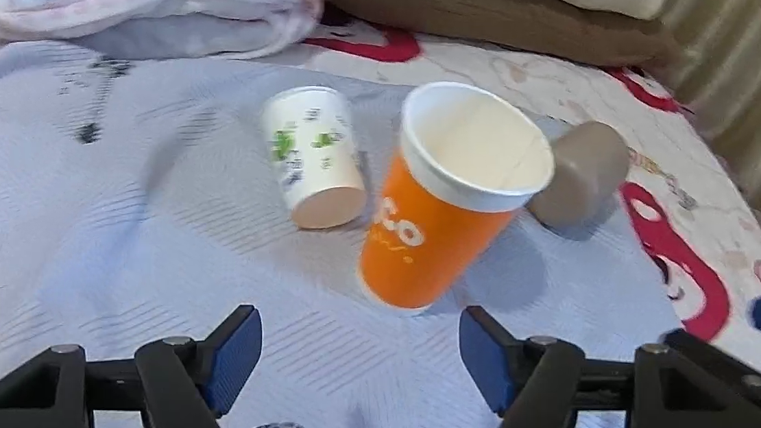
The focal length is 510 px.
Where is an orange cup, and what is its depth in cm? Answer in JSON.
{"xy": [469, 161], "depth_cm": 29.2}
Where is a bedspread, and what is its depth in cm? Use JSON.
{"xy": [697, 229], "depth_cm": 56.9}
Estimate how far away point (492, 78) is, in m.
0.636
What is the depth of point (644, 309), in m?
0.402
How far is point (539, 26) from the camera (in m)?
0.675
